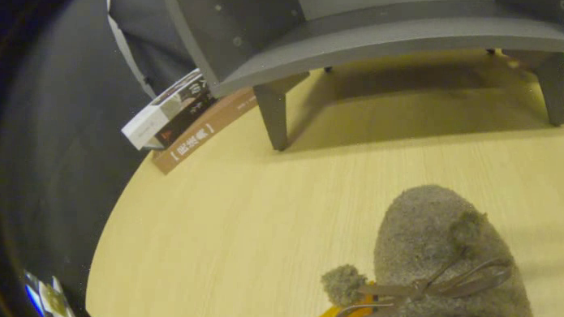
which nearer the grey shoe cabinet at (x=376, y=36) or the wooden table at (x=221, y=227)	the grey shoe cabinet
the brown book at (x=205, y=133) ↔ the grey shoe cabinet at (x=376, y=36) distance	15.8 in
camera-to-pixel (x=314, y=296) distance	7.1 in
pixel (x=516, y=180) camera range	6.4 in
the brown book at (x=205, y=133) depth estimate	20.6 in
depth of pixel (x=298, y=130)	15.3 in
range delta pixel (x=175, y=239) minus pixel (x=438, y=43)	6.3 in
